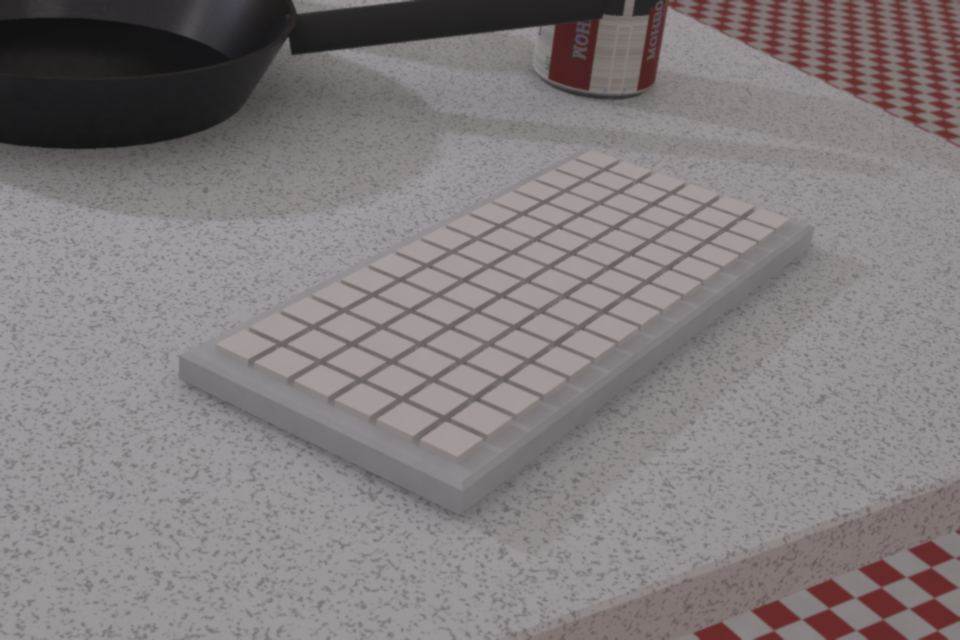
Question: Can you tell me which is farther away, the surface at (63, 386) or the surface at (643, 225)?
Answer: The surface at (643, 225) is further.

Question: Can you tell me which is farther away, the surface at (786, 261) or the surface at (741, 609)?
Answer: The surface at (786, 261) is further.

Question: Can you tell me which is farther away, the surface at (300, 7) or the surface at (633, 165)?
Answer: The surface at (300, 7) is further.

